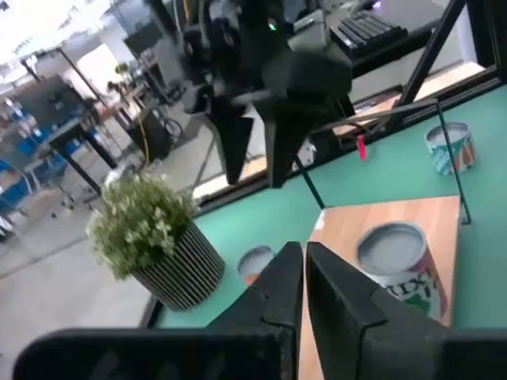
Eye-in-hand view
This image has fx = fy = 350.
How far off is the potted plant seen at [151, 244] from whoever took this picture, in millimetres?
506 mm
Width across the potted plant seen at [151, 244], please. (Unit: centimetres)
15.2 cm
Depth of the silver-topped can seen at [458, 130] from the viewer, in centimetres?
51.0 cm
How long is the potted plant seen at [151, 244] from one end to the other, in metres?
0.222 m
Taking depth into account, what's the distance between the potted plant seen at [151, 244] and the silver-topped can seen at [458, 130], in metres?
0.481 m
